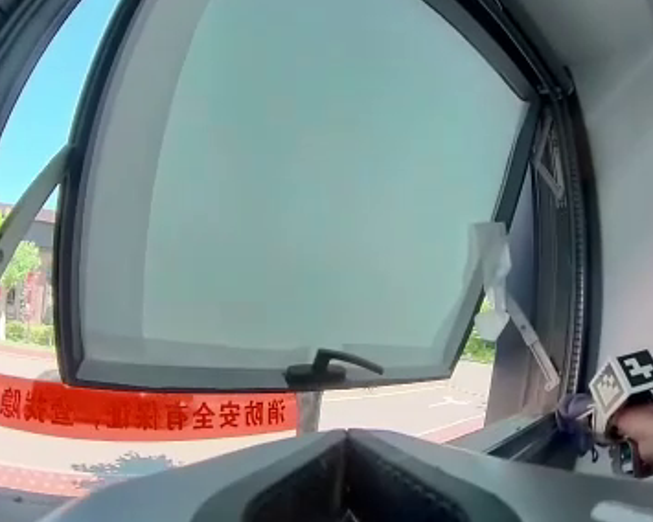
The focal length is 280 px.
- What is the depth value of point [361, 340]?
- 0.53 m
- From the camera, how far is point [258, 193]?
- 0.40 m
- From the camera's point of view, is the open sash at [319, 146] more than 0.3 m away? Yes or no?
- yes
- Camera-to-point [225, 271] range?
- 0.40 m
- Point [560, 370] is how far from the camera?
- 0.43 m
